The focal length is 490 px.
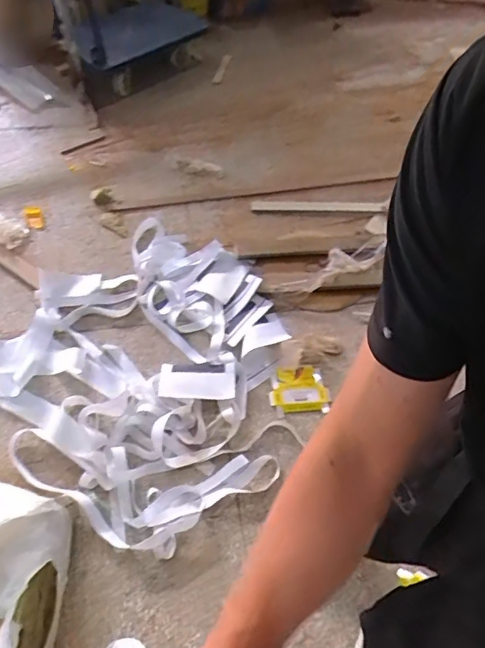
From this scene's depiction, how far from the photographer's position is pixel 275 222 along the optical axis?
80.15 inches

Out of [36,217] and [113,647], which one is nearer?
[113,647]

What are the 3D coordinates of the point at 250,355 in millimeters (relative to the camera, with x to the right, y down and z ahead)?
(27, 108, 1685)

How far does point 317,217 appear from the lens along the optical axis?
6.729ft

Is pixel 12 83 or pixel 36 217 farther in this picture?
pixel 12 83

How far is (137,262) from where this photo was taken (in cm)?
188.7

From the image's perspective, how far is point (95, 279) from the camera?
1.85m

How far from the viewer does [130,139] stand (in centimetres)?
230.1

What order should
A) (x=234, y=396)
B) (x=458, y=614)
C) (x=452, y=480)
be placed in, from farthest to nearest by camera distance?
(x=234, y=396)
(x=458, y=614)
(x=452, y=480)

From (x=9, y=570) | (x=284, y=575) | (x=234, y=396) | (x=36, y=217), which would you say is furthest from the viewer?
(x=36, y=217)

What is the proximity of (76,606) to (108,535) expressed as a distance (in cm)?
17.8

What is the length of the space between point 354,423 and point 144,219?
180.4cm

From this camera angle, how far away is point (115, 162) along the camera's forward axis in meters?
2.25

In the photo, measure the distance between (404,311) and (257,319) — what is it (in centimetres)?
146.4

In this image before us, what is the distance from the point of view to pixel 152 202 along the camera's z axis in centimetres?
210.2

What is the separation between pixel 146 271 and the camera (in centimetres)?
186.1

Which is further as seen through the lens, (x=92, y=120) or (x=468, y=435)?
(x=92, y=120)

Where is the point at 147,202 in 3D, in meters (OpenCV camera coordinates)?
(-0.406, -0.516, 2.110)

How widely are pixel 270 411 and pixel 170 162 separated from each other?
1298 millimetres

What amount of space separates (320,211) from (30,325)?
3.978 ft

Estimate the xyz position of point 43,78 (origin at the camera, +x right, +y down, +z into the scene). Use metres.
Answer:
(-0.903, -1.110, 2.237)

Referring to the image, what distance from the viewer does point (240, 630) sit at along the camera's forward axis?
0.41 metres

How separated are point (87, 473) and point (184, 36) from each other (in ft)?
7.27
